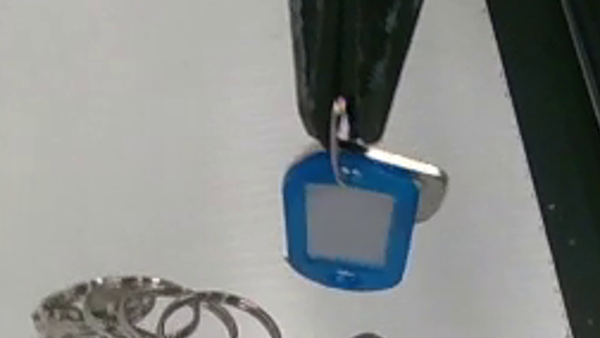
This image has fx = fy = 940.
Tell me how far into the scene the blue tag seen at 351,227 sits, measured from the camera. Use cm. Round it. approx. 15 centimetres
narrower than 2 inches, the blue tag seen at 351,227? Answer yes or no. yes
